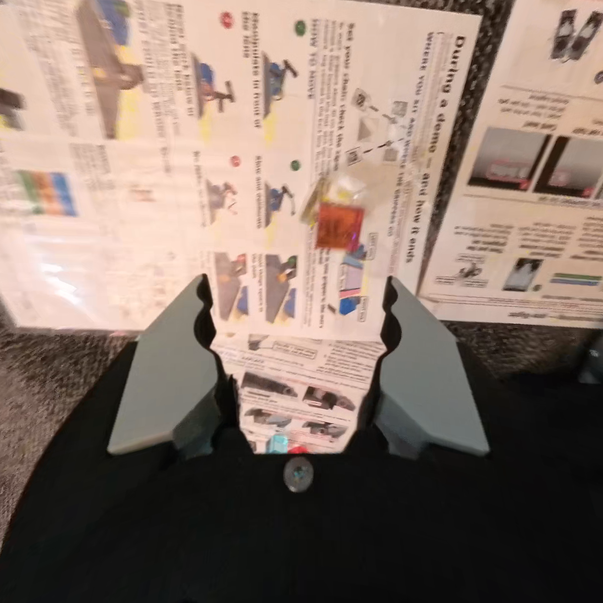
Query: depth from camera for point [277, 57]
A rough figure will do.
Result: approx. 19 centimeters
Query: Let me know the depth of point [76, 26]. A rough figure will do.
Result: approx. 18 centimeters
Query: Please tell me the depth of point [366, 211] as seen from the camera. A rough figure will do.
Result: approx. 24 centimeters
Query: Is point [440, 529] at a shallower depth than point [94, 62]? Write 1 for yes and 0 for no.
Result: 1
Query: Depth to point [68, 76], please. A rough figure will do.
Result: approx. 19 centimeters
